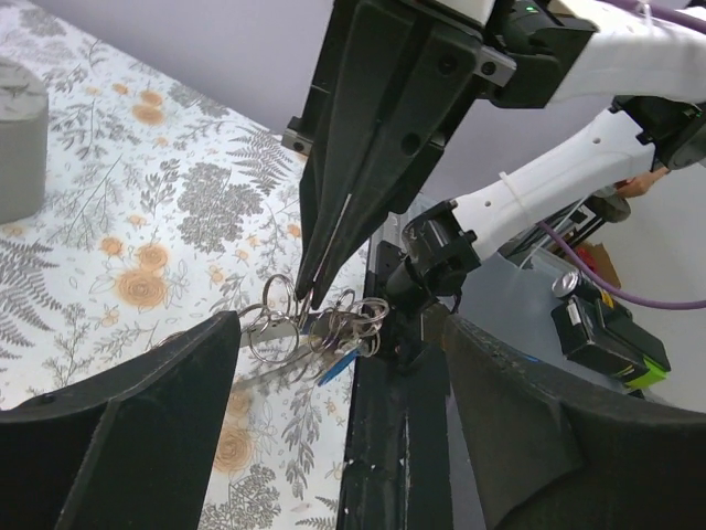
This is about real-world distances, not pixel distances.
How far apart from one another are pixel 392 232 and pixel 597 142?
1.030 ft

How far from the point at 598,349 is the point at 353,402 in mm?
451

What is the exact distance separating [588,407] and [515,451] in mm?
23

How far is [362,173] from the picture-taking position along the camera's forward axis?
18.2 centimetres

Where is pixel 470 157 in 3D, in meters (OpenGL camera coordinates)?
(0.218, 0.193, -0.748)

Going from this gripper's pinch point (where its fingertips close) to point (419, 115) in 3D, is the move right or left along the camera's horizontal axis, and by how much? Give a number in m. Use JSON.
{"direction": "right", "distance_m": 0.032}

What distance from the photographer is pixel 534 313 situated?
73.8 cm

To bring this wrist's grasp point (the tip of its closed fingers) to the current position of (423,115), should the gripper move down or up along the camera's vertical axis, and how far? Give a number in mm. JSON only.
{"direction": "up", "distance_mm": 80}

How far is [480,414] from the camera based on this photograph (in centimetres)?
10.8

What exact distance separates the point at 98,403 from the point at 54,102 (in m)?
0.574

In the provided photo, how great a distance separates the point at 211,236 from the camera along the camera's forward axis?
49.7 cm

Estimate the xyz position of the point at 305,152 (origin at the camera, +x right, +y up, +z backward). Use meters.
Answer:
(-0.021, 0.063, -0.236)

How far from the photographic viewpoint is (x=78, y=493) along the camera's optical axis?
0.204 ft

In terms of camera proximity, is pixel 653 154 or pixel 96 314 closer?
pixel 96 314

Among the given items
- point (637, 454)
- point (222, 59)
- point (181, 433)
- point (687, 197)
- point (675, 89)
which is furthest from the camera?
point (687, 197)

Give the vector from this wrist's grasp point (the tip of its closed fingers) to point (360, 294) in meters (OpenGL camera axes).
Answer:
(0.022, -0.014, -0.408)

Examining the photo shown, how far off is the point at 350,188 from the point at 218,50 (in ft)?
1.917

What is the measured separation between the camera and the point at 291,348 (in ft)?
1.497

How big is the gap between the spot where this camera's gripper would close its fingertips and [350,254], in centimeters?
5.4

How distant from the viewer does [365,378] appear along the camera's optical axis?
0.481 metres

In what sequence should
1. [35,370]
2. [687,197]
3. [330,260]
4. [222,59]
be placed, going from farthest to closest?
[687,197], [222,59], [35,370], [330,260]

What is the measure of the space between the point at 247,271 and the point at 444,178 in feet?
1.445

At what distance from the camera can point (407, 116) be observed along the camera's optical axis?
175mm

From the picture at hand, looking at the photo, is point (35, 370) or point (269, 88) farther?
point (269, 88)

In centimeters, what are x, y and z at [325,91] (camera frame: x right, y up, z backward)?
(-0.8, 8.1, -19.8)

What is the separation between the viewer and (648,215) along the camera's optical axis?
2.507 m

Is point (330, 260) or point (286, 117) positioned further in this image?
point (286, 117)
